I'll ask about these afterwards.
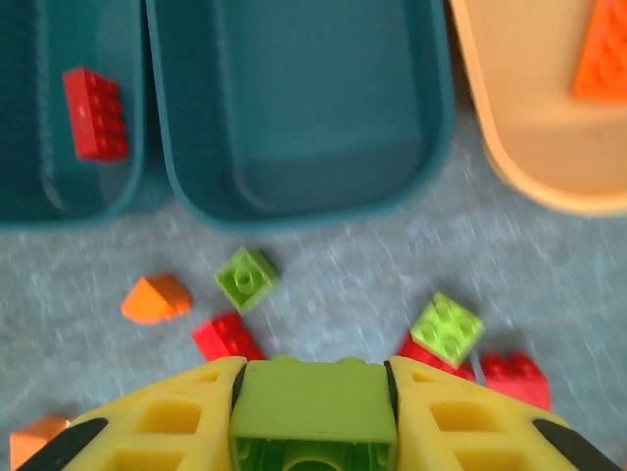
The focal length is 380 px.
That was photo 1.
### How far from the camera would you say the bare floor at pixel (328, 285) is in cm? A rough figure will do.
27

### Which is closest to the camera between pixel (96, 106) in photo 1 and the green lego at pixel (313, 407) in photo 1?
green lego at pixel (313, 407) in photo 1

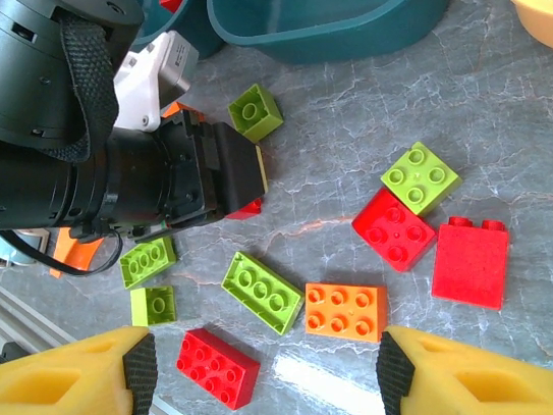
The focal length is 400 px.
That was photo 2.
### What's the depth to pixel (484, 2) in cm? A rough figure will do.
24

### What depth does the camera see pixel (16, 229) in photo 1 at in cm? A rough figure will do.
26

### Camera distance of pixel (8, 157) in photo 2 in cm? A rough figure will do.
16

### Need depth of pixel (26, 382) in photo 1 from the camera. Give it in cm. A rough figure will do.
35

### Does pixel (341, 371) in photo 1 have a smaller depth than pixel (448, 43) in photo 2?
yes

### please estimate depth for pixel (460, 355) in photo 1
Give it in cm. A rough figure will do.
23

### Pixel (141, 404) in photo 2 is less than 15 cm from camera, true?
yes

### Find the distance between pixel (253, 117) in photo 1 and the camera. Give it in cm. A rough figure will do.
28

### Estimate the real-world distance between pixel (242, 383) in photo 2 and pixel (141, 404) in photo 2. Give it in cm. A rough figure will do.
22

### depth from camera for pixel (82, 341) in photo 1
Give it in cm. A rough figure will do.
33

